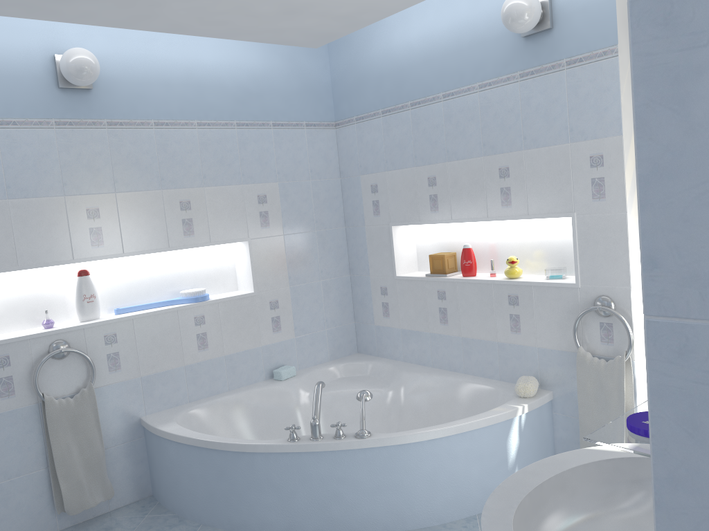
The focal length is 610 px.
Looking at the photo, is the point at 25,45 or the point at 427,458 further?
the point at 25,45

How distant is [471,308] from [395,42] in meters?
1.62

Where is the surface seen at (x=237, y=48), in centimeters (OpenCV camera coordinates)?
(-70, -130, 367)

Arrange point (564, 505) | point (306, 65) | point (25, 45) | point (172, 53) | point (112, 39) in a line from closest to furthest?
point (564, 505) < point (25, 45) < point (112, 39) < point (172, 53) < point (306, 65)

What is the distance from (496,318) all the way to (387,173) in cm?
114

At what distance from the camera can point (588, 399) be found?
2877mm

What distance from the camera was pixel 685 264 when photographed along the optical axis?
2.04 feet

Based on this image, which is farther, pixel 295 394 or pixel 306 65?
pixel 306 65

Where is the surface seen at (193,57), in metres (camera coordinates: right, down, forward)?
(-0.92, -1.19, 3.50)

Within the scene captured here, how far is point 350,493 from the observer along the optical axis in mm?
2752

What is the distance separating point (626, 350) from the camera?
2770mm

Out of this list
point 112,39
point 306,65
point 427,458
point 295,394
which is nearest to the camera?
point 427,458

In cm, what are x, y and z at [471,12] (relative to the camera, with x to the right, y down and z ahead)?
(60, -131, 317)

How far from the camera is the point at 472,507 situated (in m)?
2.84

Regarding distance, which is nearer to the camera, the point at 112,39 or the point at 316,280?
the point at 112,39

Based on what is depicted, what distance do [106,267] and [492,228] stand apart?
2.17m

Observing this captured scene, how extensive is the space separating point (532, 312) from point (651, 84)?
262 cm

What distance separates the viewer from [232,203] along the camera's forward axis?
12.0 feet

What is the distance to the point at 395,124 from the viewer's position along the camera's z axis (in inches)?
146

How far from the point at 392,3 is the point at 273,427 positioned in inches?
94.4

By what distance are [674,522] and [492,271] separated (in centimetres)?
278

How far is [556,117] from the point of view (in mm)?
2879

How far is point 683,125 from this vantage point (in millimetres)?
605
